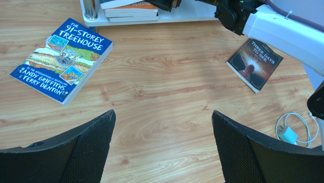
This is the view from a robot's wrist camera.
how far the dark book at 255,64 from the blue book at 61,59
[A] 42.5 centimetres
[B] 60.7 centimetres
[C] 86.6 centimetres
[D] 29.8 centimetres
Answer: [B] 60.7 centimetres
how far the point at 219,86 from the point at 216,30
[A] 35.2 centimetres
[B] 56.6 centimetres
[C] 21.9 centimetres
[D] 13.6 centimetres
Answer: [C] 21.9 centimetres
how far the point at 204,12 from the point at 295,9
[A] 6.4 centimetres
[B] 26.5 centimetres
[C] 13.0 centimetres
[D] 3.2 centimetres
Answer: [B] 26.5 centimetres
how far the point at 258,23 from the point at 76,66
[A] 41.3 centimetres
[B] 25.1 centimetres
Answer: [A] 41.3 centimetres
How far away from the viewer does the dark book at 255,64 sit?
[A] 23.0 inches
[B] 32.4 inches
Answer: [A] 23.0 inches
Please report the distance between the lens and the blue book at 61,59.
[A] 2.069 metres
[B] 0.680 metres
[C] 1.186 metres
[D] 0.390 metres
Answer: [D] 0.390 metres
